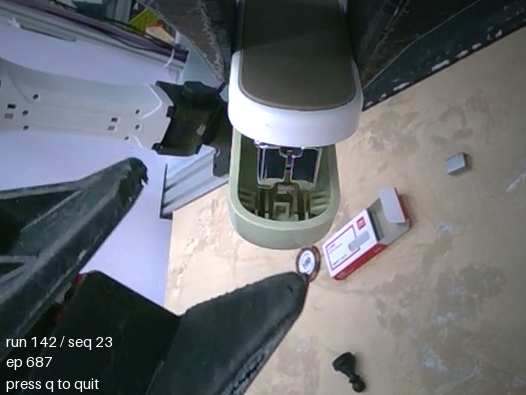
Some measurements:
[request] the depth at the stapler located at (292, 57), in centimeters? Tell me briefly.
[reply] About 11.4 centimeters from the camera.
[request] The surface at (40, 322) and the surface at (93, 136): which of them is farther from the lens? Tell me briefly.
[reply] The surface at (93, 136), I'd say.
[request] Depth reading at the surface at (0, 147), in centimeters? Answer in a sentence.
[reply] I'd estimate 80.3 centimeters.
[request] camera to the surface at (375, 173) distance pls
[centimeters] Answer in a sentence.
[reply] I'd estimate 49.7 centimeters.
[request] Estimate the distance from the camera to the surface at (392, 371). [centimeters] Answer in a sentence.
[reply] The camera is 43.8 centimeters from the surface at (392, 371).
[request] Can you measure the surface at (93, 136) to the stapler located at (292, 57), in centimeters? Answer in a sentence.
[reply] They're about 49.2 centimeters apart.
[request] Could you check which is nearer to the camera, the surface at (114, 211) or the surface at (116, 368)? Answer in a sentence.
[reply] It looks like the surface at (114, 211) is nearer.
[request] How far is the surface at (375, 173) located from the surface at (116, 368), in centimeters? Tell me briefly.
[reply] About 35.9 centimeters, straight-line.
